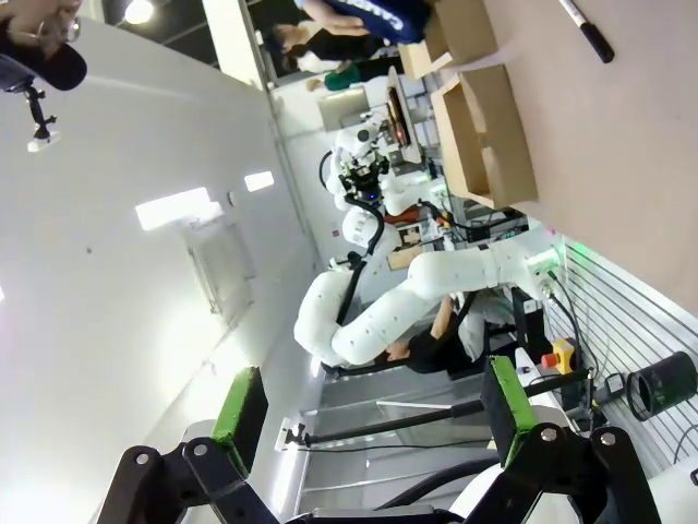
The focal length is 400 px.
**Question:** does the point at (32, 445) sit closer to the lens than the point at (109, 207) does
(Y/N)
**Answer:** Y.

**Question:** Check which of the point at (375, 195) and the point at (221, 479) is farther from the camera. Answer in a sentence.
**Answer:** The point at (375, 195) is farther.

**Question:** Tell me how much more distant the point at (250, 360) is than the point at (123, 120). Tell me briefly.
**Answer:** Roughly 97 centimetres.

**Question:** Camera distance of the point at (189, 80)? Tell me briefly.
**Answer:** Close to 341 centimetres.

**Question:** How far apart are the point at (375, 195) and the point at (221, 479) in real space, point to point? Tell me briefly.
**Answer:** Close to 116 centimetres.

